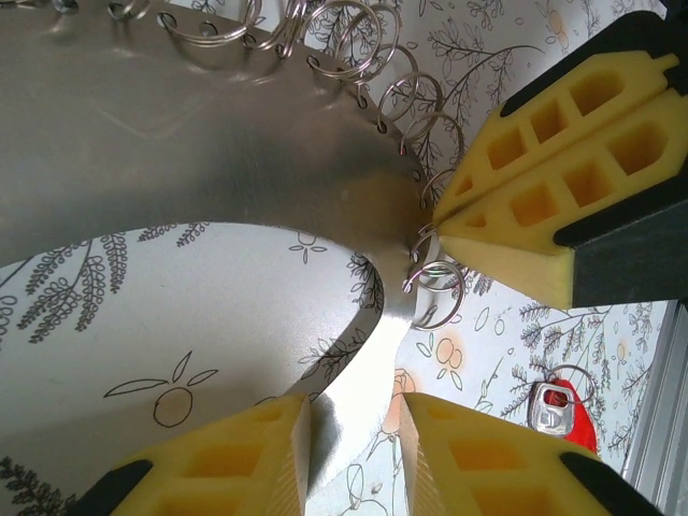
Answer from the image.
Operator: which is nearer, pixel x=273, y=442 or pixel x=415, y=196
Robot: Pixel x=273, y=442
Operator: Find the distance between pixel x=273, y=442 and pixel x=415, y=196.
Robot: Approximately 8.9 cm
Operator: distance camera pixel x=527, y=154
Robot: Approximately 10.5 cm
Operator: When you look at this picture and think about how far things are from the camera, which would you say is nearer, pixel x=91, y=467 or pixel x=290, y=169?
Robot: Pixel x=91, y=467
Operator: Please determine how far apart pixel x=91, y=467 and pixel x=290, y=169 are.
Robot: Approximately 7.9 cm
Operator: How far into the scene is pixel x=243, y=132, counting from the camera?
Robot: Approximately 10.3 cm
